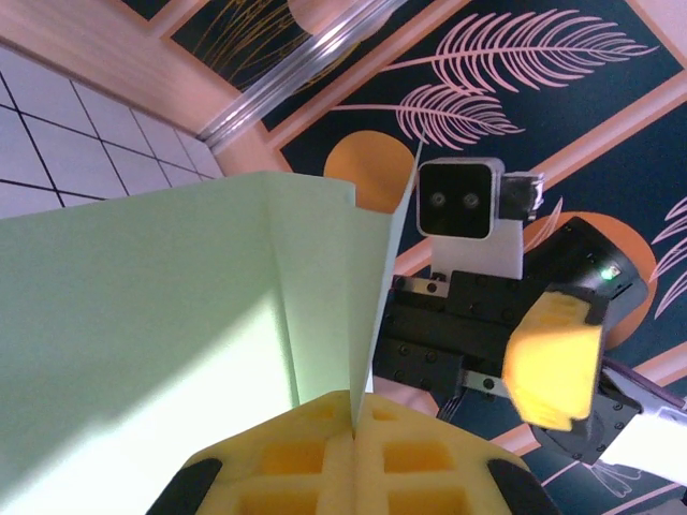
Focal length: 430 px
Input: I'm trying to figure out how much farther back the point at (118, 117) is than the point at (637, 294). Any idea, in mm?
Output: About 327 millimetres
Input: I'm trying to figure out how much farther back the point at (295, 97) is than the point at (558, 337). Any idea, in mm?
Output: About 700 millimetres
Input: I'm trying to figure out how much farther back the point at (340, 91) is than the point at (656, 483). Any idea, in mm?
Output: About 189 millimetres
